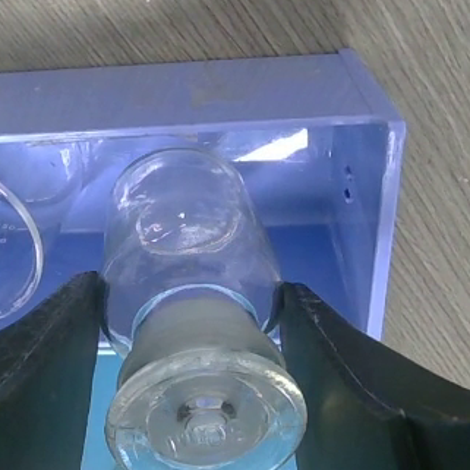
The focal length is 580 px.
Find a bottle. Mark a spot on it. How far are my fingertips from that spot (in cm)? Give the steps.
Where the fingertips would meet: pixel (189, 292), depth ≈ 14.9 cm
Bottle: pixel (205, 418), depth ≈ 10.8 cm
Forward = object depth - fingertip depth = 10.8 - 14.9 = -4.1 cm
Right of the fingertips ≈ 0.4 cm
Down from the fingertips ≈ 1.9 cm
Straight-line distance = √(forward² + right² + down²) = √((-4.1)² + 0.4² + 1.9²) = 4.5 cm
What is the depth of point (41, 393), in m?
0.091
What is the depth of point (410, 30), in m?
0.198
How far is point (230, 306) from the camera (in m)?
0.121
